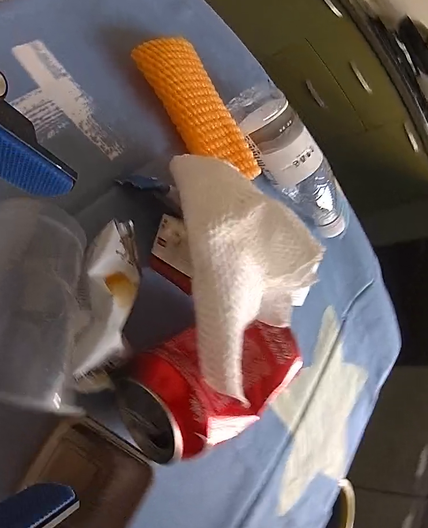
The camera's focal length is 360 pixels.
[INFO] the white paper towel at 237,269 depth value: 0.180 metres
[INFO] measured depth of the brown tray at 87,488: 0.162 metres
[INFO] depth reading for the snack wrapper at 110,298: 0.160 metres
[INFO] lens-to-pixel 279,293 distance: 0.224 metres
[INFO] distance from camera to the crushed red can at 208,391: 0.170 metres
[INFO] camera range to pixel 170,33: 0.288 metres
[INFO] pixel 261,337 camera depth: 0.209 metres
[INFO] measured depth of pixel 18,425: 0.146 metres
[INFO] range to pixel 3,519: 0.062 metres
